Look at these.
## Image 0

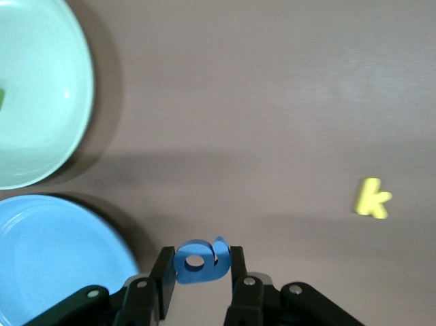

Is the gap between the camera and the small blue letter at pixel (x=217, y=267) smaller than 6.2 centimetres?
nope

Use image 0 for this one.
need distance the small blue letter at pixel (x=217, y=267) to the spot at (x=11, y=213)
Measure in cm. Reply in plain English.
Measured in 3D, the distance from the small blue letter at pixel (x=217, y=267) to the spot at (x=11, y=213) is 24.4 centimetres.

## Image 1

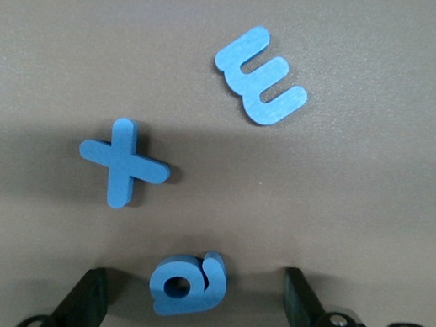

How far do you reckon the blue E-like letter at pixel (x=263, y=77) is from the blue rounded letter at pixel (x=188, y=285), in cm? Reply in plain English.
The direct distance between the blue E-like letter at pixel (x=263, y=77) and the blue rounded letter at pixel (x=188, y=285) works out to 9.6 centimetres.

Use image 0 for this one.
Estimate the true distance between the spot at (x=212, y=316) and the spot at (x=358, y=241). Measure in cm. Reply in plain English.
The estimated distance from the spot at (x=358, y=241) to the spot at (x=212, y=316) is 16.2 centimetres.

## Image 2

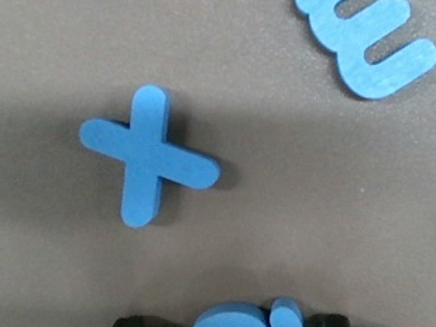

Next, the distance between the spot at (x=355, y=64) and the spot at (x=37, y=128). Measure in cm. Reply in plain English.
The spot at (x=355, y=64) and the spot at (x=37, y=128) are 8.8 centimetres apart.

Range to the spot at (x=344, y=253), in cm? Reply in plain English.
Looking through the camera, the spot at (x=344, y=253) is about 14.8 centimetres away.

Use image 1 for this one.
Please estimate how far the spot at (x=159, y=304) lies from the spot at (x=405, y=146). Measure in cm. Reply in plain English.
Measured point to point, the spot at (x=159, y=304) and the spot at (x=405, y=146) are 12.3 centimetres apart.

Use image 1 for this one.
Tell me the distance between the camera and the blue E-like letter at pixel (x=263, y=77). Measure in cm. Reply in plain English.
The scene depth at the blue E-like letter at pixel (x=263, y=77) is 12.8 centimetres.

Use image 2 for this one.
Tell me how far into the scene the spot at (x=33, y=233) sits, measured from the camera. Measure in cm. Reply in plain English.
Looking through the camera, the spot at (x=33, y=233) is about 15.8 centimetres away.

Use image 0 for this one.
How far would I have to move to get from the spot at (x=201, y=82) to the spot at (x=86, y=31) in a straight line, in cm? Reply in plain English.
Measured in 3D, the distance from the spot at (x=201, y=82) to the spot at (x=86, y=31) is 12.1 centimetres.

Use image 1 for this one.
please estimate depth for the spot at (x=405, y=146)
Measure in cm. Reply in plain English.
The distance between the camera and the spot at (x=405, y=146) comes out to 13.6 centimetres.

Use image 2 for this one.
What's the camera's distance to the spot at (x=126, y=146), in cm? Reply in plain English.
The spot at (x=126, y=146) has a depth from the camera of 14.5 centimetres.

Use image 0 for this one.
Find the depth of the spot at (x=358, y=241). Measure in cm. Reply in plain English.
Relative to the camera, the spot at (x=358, y=241) sits at a depth of 24.2 centimetres.

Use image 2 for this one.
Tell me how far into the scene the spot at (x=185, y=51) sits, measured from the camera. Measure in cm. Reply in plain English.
As far as I can tell, the spot at (x=185, y=51) is 14.7 centimetres from the camera.

